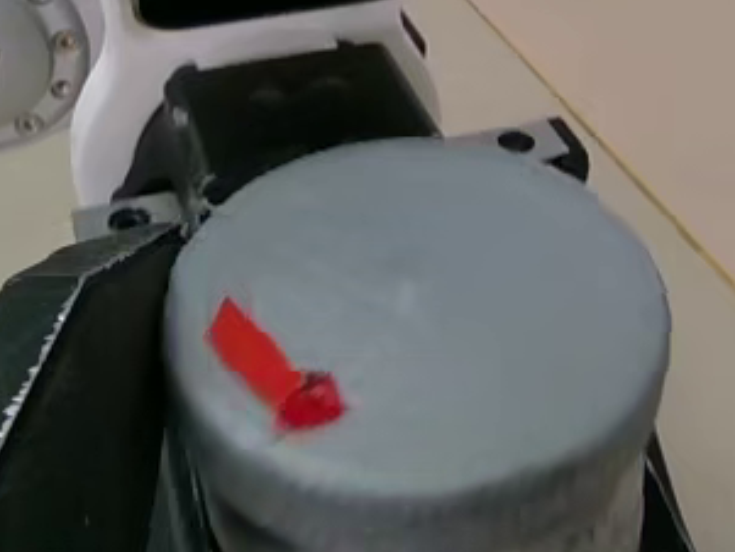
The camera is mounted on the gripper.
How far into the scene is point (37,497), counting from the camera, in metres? The camera is 0.066 m from point (37,497).
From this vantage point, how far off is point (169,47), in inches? Maybe 5.5 in.
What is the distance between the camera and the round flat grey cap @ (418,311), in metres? The camera is 0.087 m from the round flat grey cap @ (418,311).
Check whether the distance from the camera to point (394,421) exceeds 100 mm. no
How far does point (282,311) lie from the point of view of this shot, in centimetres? I'd say 8.7 cm.
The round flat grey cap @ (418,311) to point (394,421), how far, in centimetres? Roughly 1.2 cm in a straight line.
